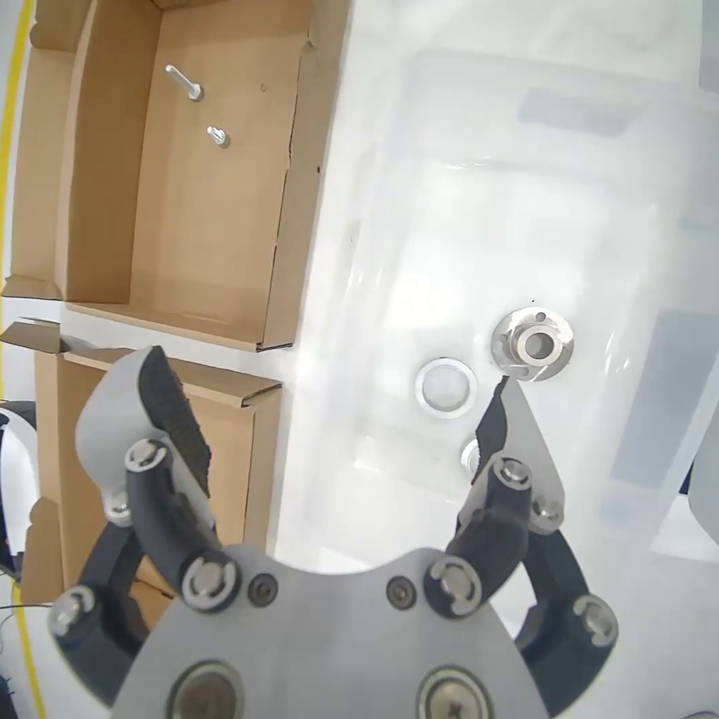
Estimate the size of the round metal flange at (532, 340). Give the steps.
Actual span ≈ 5.6 cm
Endpoints: (532, 307), (532, 380)
Span in the image = 380 − 307 = 73 px
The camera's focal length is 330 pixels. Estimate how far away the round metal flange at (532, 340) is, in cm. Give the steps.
Distance = focal length × actual span / span in the image = 330 × 5.6 / 73 = 25.3 cm
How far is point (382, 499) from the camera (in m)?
0.298
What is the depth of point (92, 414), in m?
0.083
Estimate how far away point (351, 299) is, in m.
0.286
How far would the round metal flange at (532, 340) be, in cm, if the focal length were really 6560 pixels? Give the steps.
Distance = focal length × actual span / span in the image = 6560 × 5.6 / 73 = 503.2 cm
